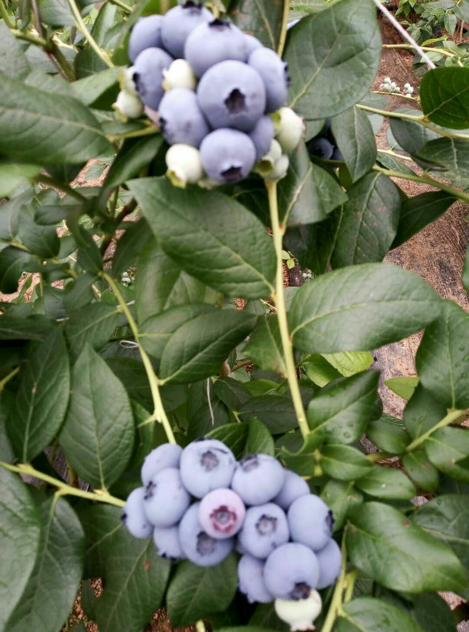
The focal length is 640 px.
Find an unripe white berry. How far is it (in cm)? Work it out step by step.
Position in the image: (289, 130)
Endpoints: (288, 153), (289, 107)
Span in the image = √((289 - 288)² + (153 - 107)²) = 46 px
Actual span ≈ 1.1 cm
Distance from the camera = focal length · actual span / span in the image = 640 · 1.1 / 46 = 15.3 cm
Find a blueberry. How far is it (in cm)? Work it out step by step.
Position in the image: (232, 95)
Endpoints: (212, 66), (254, 126)
Span in the image = √((254 - 212)² + (126 - 66)²) = 73 px
Actual span ≈ 1.6 cm
Distance from the camera = focal length · actual span / span in the image = 640 · 1.6 / 73 = 14.0 cm
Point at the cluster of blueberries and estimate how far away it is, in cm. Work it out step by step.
Position in the image: (236, 518)
Endpoints: (141, 475), (338, 565)
Span in the image = √((338 - 141)² + (565 - 475)²) = 217 px
Actual span ≈ 5.2 cm
Distance from the camera = focal length · actual span / span in the image = 640 · 5.2 / 217 = 15.3 cm
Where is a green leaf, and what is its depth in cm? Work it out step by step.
Position in the image: (360, 309)
Endpoints: (289, 321), (437, 295)
Span in the image = √((437 - 289)² + (321 - 295)²) = 150 px
Actual span ≈ 4.2 cm
Distance from the camera = focal length · actual span / span in the image = 640 · 4.2 / 150 = 17.9 cm
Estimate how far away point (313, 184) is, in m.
0.190
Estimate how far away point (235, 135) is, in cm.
14.3
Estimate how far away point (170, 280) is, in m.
0.200
